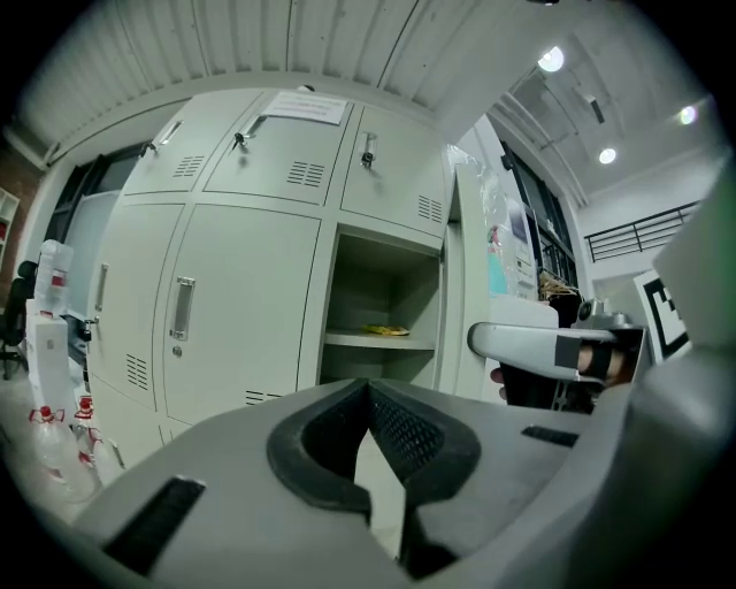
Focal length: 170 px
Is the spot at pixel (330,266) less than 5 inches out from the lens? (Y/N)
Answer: N
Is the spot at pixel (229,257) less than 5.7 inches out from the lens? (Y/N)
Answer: N
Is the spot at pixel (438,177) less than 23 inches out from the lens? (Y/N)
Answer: Y
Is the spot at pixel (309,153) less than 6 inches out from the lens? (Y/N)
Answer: N
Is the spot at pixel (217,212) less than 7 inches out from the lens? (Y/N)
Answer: N
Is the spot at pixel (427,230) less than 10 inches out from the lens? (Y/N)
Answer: N
